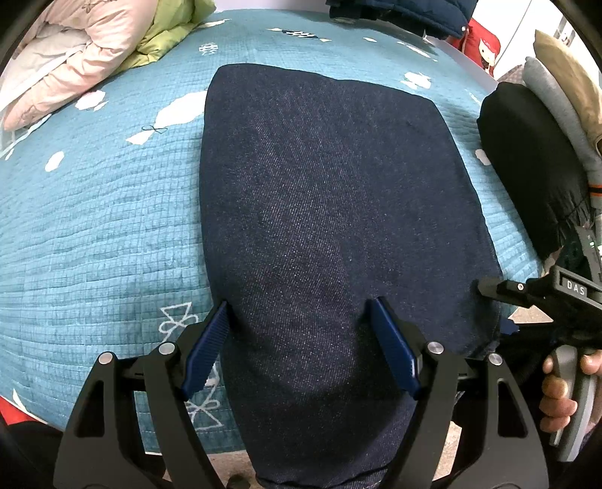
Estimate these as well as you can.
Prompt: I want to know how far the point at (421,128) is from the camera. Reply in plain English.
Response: I'd say 17.7 cm.

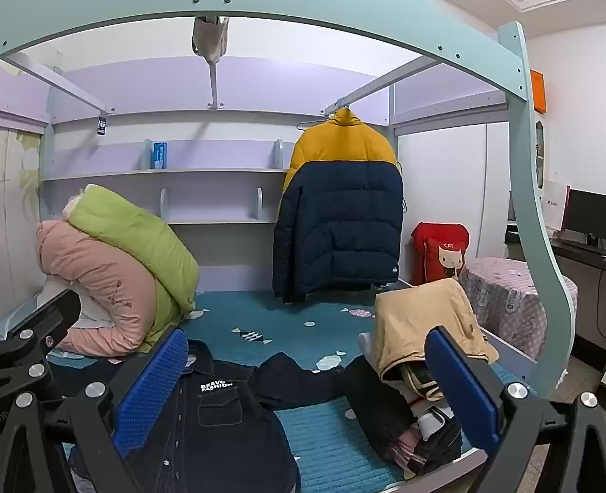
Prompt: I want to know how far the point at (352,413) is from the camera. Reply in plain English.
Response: I'd say 66.9 cm.

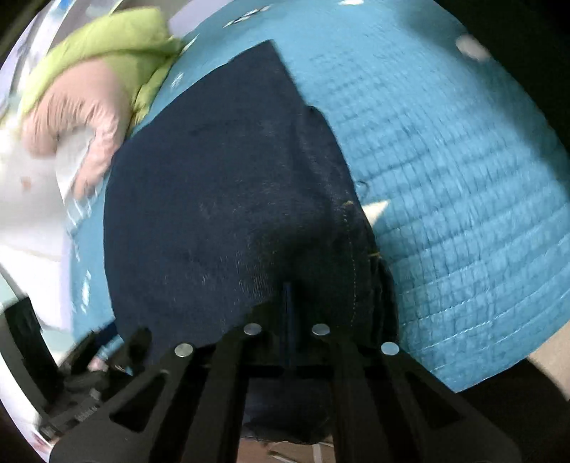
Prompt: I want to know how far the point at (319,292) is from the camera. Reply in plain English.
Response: I'd say 12.2 cm.

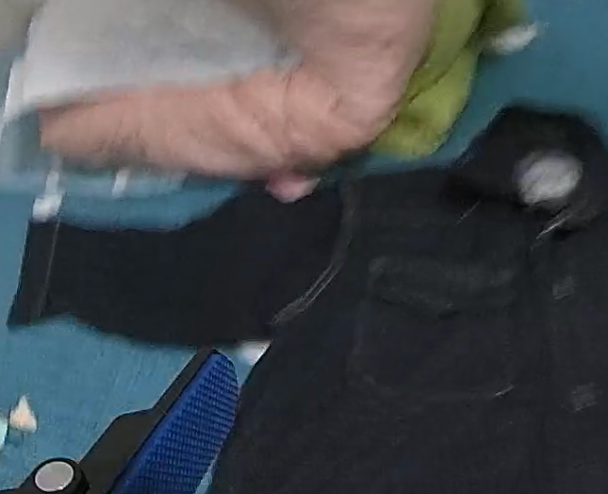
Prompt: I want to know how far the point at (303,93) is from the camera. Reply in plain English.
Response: I'd say 54.2 cm.

